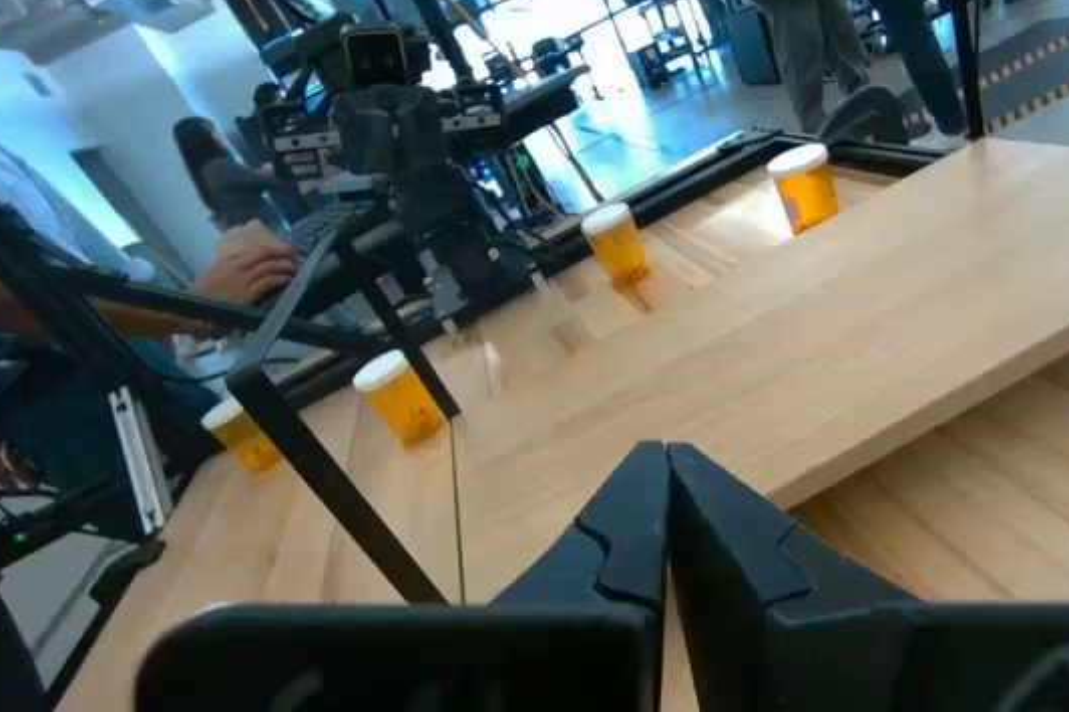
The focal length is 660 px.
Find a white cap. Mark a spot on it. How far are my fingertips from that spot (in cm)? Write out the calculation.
Where the fingertips would meet: at (672, 465), depth ≈ 10.9 cm
White cap: at (798, 159), depth ≈ 50.0 cm
Ahead = object depth − fingertip depth = 50.0 − 10.9 = 39.1 cm
Right of the fingertips ≈ 13.5 cm
Down from the fingertips ≈ -16.7 cm
Distance = √(ahead² + right² + down²) = √(39.1² + 13.5² + (-16.7)²) = 44.6 cm
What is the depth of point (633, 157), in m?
4.280
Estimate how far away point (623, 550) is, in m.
0.068
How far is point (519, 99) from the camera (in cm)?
114.5
